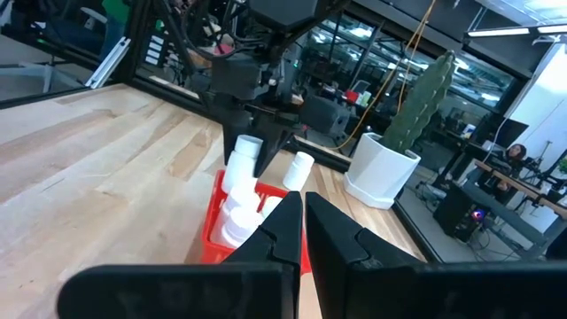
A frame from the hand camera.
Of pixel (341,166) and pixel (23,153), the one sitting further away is pixel (341,166).
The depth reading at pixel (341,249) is 65 mm.
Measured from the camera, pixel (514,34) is 3491 mm away.
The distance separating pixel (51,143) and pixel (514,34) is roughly 4666 mm.
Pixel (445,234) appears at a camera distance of 3111 mm.
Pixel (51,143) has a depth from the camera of 382 mm.
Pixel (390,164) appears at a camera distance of 616 mm.
